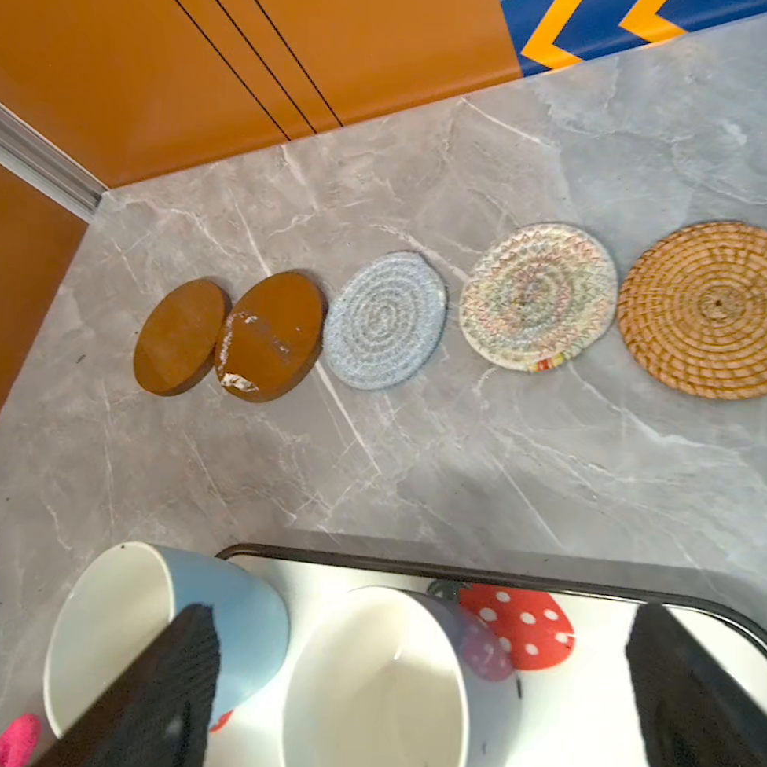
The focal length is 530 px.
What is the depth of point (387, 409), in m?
0.375
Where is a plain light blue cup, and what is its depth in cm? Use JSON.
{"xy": [136, 587], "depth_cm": 29.1}
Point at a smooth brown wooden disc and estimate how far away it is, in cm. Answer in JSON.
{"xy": [272, 332], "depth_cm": 44.1}
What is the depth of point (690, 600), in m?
0.242
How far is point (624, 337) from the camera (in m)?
0.319
